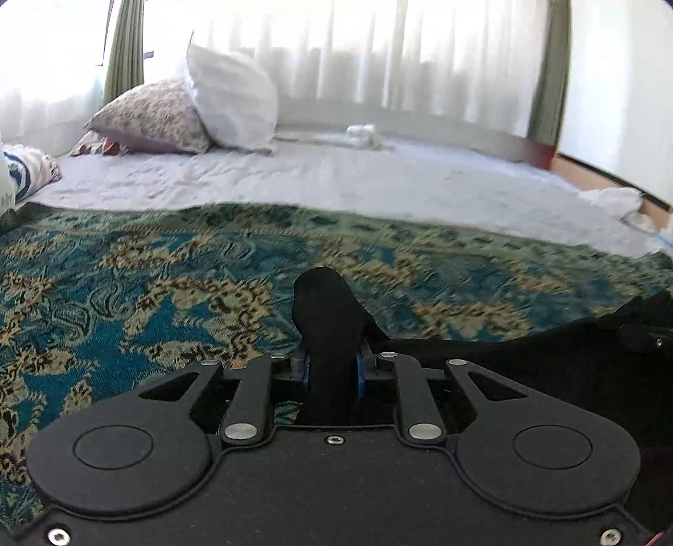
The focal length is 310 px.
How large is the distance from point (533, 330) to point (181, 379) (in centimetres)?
28.4

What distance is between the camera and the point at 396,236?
15.30 inches

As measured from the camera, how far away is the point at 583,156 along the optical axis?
108.2cm

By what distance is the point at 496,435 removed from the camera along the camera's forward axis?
0.054 meters

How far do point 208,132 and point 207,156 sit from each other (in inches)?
5.46

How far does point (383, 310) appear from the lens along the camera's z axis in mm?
255

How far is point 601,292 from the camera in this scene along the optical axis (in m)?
0.323

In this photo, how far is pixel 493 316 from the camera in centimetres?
26.1

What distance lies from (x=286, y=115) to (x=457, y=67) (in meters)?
0.889

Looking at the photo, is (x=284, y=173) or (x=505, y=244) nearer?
(x=505, y=244)

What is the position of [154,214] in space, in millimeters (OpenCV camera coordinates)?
(-249, -67, 378)

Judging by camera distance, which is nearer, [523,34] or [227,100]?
[227,100]

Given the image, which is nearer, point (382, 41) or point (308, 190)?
point (308, 190)

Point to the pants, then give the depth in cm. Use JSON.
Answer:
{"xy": [328, 311], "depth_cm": 13.6}

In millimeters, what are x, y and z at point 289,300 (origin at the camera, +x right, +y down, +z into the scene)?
(-38, 30, 253)

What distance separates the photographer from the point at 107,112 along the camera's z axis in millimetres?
673

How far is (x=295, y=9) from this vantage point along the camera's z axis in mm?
1101

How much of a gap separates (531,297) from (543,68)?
1712mm
